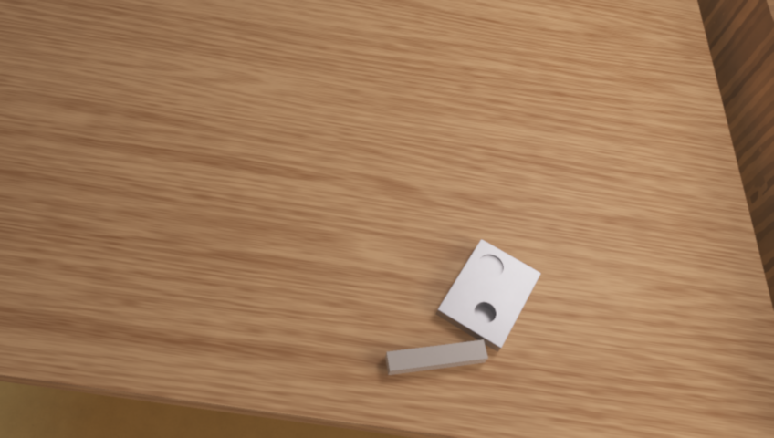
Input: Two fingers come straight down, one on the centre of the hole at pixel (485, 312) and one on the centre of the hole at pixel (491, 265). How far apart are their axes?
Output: 0.079m
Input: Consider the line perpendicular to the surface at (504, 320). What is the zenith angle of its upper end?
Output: 0 degrees
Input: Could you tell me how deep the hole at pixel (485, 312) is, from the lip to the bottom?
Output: 0.017m
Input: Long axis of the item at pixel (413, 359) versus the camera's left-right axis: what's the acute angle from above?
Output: 9 degrees
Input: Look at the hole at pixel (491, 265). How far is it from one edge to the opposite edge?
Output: 0.040m
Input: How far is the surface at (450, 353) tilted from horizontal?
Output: 0 degrees
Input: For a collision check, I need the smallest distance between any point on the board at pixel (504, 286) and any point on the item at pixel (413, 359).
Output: 0.004m
